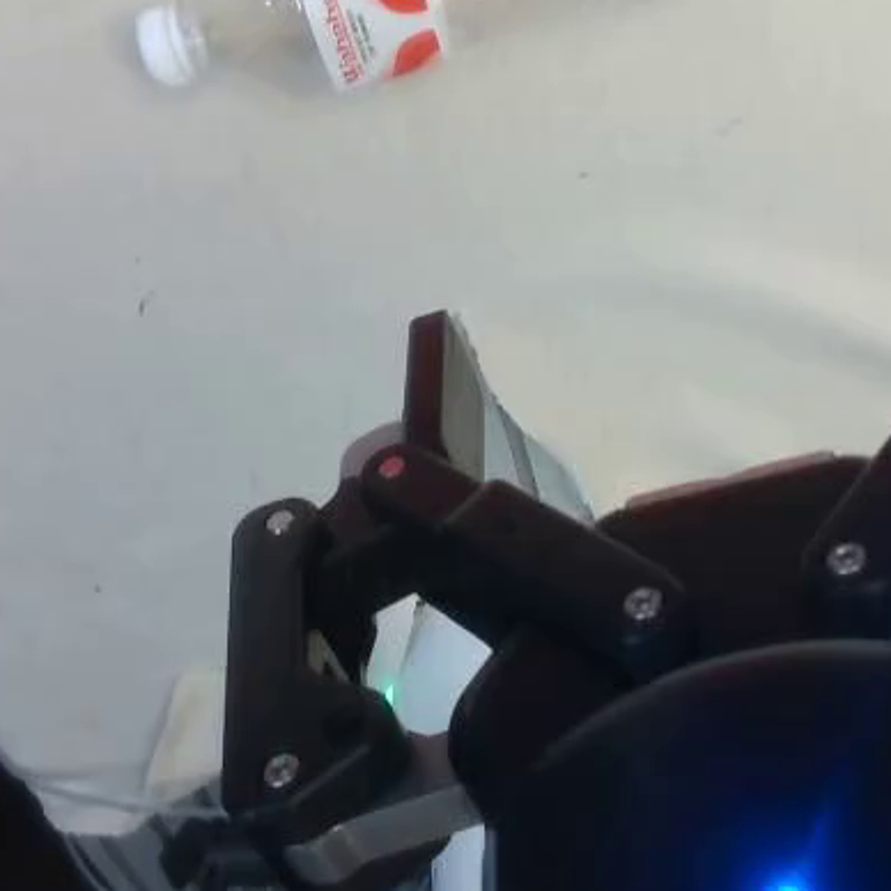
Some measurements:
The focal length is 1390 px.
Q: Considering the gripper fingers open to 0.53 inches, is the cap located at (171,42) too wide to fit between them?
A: Yes.
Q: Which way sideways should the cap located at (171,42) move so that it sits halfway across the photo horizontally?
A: Right.
